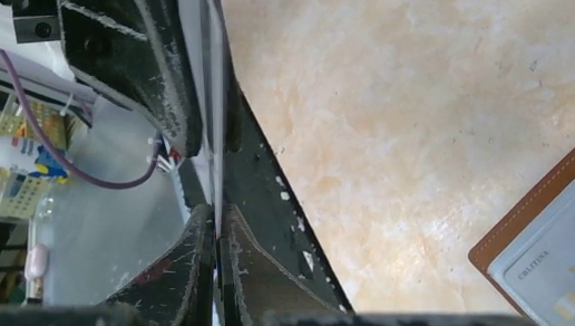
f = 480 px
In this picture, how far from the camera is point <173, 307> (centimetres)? 7.4 cm
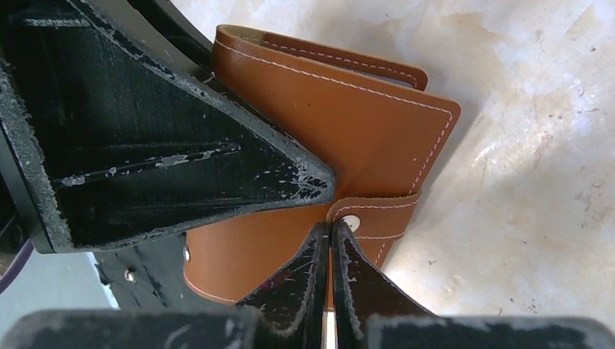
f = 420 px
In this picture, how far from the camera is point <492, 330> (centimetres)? 3.2 cm
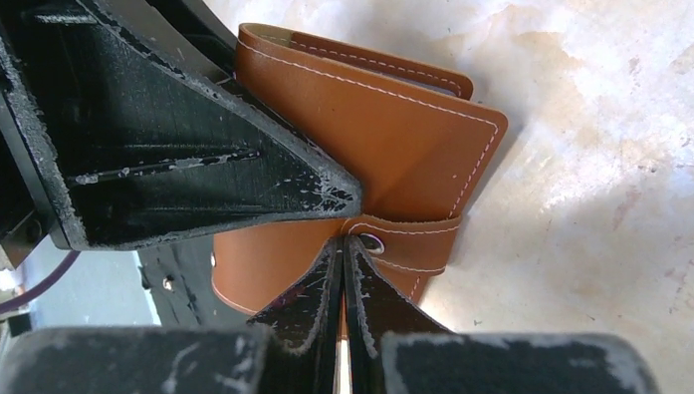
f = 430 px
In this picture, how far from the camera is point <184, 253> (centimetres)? 28.3 cm
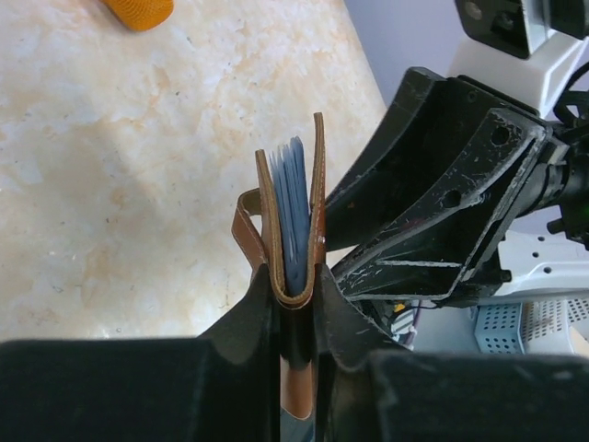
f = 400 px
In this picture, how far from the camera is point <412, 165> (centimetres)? 21.0 cm
